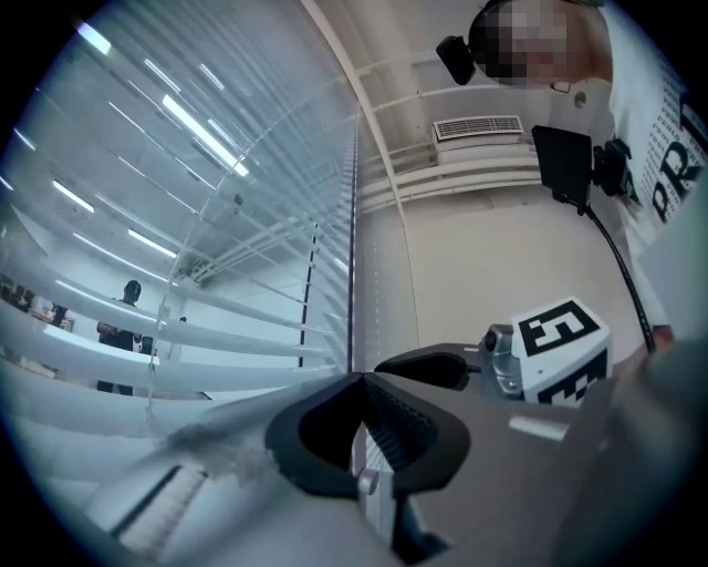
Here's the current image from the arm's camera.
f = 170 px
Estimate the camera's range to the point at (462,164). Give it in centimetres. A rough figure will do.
about 131 centimetres
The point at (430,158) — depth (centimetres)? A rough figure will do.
about 169 centimetres
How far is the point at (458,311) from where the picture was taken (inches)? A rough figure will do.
about 55 inches
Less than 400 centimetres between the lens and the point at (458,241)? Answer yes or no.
yes
